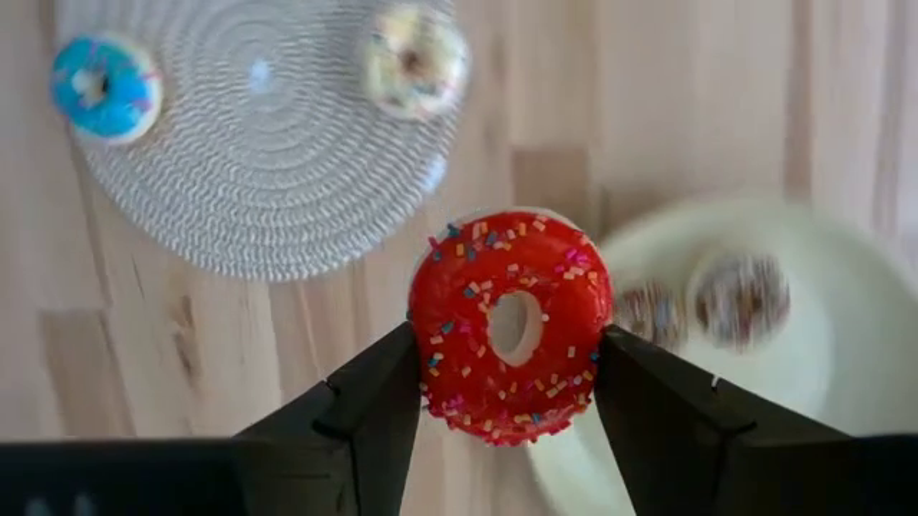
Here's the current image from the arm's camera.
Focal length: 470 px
The vertical direction in the picture that takes the blue-iced donut @ (106, 83) to the white plate @ (834, 367) is down.
With the cream mini donut @ (416, 52) as reference, camera depth of the red donut @ (508, 399): closer.
Against the blue-iced donut @ (106, 83), in depth from the camera, the red donut @ (508, 399) is closer.
from the camera's view, the white plate @ (834, 367) is, relative to the cream mini donut @ (416, 52), on the right.
